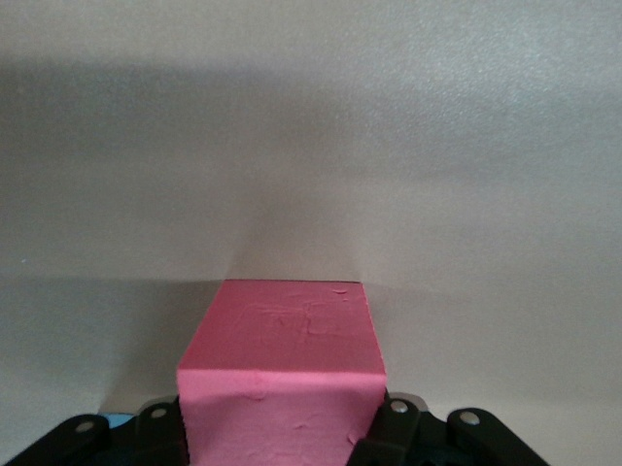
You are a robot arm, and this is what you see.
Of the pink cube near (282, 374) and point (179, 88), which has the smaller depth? pink cube near (282, 374)
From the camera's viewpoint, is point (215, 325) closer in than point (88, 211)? yep
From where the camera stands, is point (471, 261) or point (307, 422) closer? point (307, 422)
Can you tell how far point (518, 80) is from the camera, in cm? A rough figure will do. 13
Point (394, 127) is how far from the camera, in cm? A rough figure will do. 14
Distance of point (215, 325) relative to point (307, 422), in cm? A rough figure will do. 4
